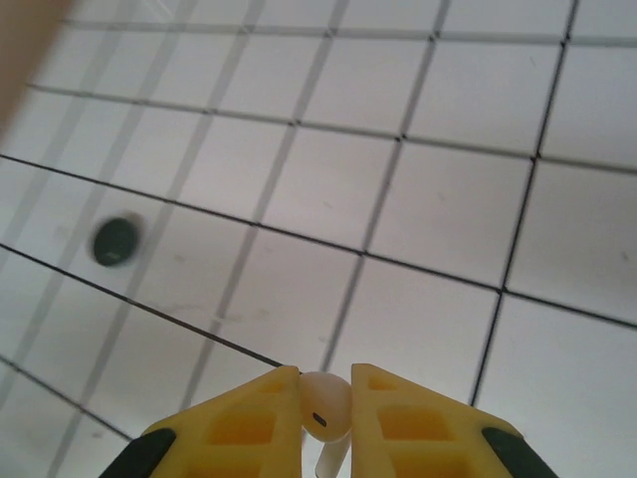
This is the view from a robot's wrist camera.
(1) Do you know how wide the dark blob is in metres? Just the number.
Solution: 0.046
